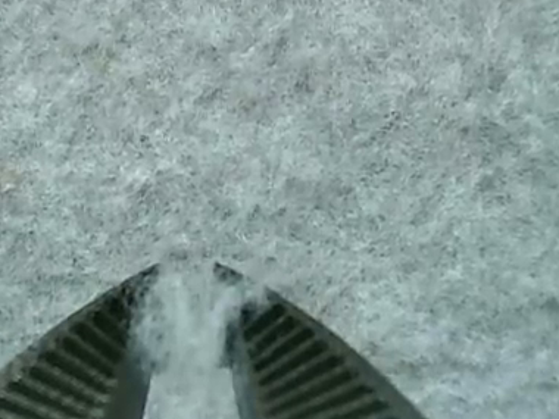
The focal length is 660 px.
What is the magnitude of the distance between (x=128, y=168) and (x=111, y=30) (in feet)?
0.130

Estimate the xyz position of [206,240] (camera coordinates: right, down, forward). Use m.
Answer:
(-0.018, 0.008, 0.163)

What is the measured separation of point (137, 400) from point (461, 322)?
0.083 m

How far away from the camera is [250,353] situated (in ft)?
0.366

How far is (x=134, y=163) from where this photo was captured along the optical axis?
0.166 metres

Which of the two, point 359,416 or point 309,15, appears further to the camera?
point 309,15

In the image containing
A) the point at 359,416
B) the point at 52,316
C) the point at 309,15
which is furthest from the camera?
the point at 309,15

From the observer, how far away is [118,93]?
0.170 m

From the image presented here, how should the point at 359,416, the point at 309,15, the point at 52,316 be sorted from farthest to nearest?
1. the point at 309,15
2. the point at 52,316
3. the point at 359,416

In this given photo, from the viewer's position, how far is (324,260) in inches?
6.43

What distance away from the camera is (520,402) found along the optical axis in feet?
0.521

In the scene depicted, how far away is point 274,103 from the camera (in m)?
0.172

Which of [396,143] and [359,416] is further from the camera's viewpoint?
[396,143]

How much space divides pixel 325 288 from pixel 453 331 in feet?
0.101

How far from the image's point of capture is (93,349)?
0.108 m

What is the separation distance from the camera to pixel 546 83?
6.98 inches

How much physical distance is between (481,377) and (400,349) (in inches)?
0.74

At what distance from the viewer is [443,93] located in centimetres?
17.5

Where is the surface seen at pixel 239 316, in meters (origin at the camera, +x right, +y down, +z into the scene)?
(-0.007, 0.019, 0.121)

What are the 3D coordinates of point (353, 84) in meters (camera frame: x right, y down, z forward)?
(0.019, -0.033, 0.175)

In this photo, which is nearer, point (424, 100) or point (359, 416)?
point (359, 416)

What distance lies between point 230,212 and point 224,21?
0.053 m

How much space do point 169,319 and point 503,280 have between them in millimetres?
85
